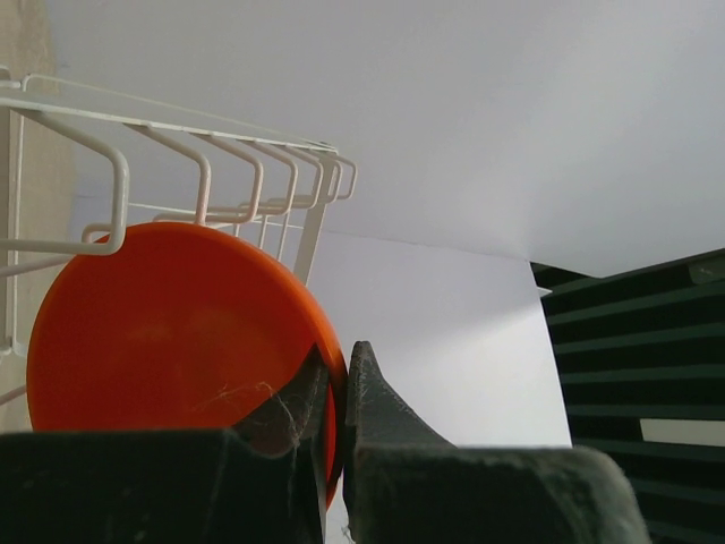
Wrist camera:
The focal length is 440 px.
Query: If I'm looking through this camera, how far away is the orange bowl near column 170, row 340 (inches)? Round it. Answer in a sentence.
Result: The depth at the orange bowl near column 170, row 340 is 7in.
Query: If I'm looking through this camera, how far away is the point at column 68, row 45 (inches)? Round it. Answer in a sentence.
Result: The depth at the point at column 68, row 45 is 15in.
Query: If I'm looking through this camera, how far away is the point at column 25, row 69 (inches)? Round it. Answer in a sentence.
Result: The depth at the point at column 25, row 69 is 12in.
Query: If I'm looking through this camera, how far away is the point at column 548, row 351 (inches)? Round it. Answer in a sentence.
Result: The depth at the point at column 548, row 351 is 39in.
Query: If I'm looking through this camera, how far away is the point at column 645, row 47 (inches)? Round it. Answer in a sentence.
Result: The depth at the point at column 645, row 47 is 17in.
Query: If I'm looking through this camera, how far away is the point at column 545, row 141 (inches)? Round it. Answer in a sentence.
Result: The depth at the point at column 545, row 141 is 23in.
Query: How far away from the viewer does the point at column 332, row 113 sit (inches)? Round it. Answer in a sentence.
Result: The range from the camera to the point at column 332, row 113 is 19in.
